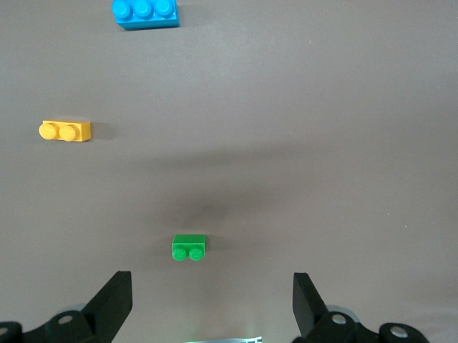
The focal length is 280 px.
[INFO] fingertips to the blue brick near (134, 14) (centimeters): left 13.9, up 28.5 and forward 28.4
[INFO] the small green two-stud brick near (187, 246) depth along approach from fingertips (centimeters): 37.2
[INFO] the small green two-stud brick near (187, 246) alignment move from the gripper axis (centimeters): left 7.7 and down 11.2
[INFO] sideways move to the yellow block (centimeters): left 25.4
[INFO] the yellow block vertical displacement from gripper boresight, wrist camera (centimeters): up 10.7
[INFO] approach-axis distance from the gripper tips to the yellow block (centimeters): 29.8
